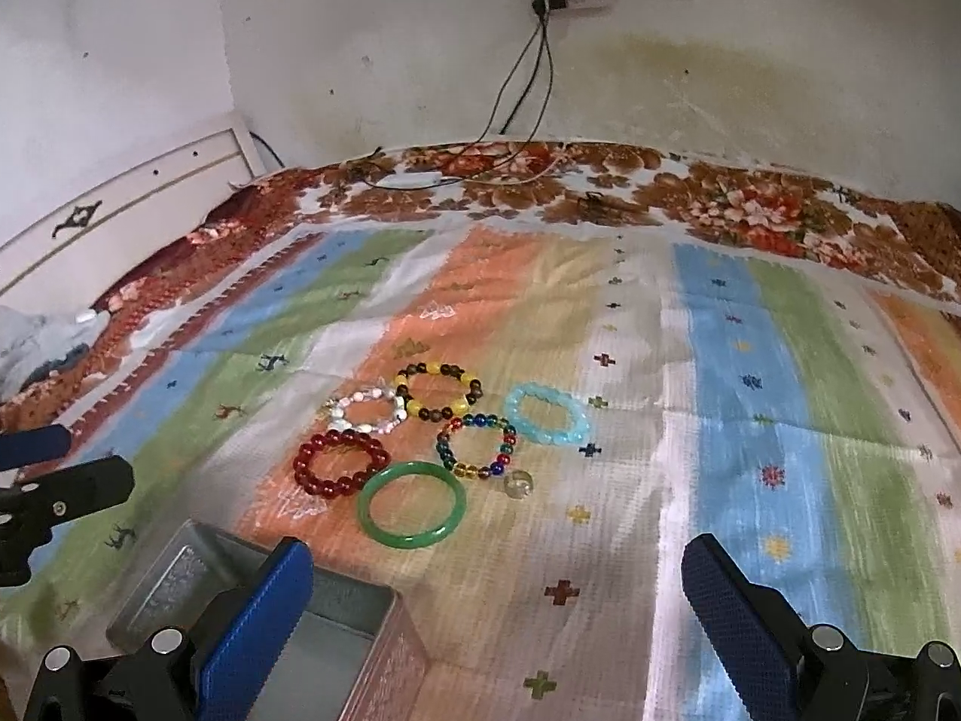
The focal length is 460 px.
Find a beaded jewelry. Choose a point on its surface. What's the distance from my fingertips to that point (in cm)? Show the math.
Where the fingertips would meet: pixel (508, 546), depth ~ 12.9 cm
Beaded jewelry: pixel (433, 368), depth ~ 42.5 cm
Ahead = object depth - fingertip depth = 42.5 - 12.9 = 29.6 cm
Right of the fingertips ~ -6.7 cm
Down from the fingertips ~ -8.2 cm
Total distance = sqrt(ahead**2 + right**2 + down**2) = sqrt(29.6**2 + (-6.7)**2 + (-8.2)**2) = 31.4 cm
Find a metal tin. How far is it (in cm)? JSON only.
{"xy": [333, 654], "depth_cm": 21.8}
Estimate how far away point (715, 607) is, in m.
0.089
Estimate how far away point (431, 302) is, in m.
0.525
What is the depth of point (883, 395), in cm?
36.5
